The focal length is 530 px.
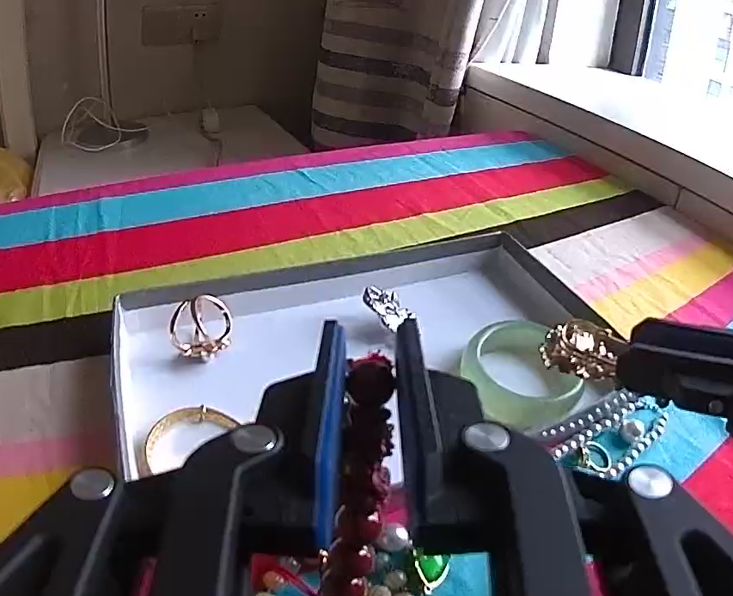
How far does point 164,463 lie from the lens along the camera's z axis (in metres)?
0.248

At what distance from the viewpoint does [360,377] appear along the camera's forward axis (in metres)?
0.119

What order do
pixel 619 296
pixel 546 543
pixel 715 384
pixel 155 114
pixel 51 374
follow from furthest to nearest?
pixel 155 114 > pixel 619 296 > pixel 51 374 > pixel 715 384 > pixel 546 543

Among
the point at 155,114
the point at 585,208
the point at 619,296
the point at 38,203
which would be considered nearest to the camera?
the point at 619,296

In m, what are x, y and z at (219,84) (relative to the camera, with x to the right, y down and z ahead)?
(-0.339, -0.476, 1.104)

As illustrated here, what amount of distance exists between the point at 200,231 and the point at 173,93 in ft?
2.599

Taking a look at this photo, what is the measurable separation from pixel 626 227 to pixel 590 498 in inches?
19.63

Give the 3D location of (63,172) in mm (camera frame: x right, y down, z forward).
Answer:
(-542, -203, 814)

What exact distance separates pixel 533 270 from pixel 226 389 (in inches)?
9.14

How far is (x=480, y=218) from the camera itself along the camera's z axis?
493mm

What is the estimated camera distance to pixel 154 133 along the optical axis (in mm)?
978

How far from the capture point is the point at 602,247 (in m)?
0.469

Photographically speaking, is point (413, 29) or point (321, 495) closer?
point (321, 495)

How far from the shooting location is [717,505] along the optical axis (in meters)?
0.240

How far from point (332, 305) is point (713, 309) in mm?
328

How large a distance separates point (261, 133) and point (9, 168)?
1.700 ft

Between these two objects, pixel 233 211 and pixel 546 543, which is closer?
pixel 546 543

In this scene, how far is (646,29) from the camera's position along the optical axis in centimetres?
88.2

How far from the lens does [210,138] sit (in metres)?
0.974

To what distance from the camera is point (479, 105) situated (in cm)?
80.9

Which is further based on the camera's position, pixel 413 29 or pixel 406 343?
pixel 413 29

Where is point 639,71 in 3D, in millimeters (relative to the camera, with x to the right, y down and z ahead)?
(584, -457, 939)

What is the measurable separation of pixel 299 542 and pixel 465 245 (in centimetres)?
34.2
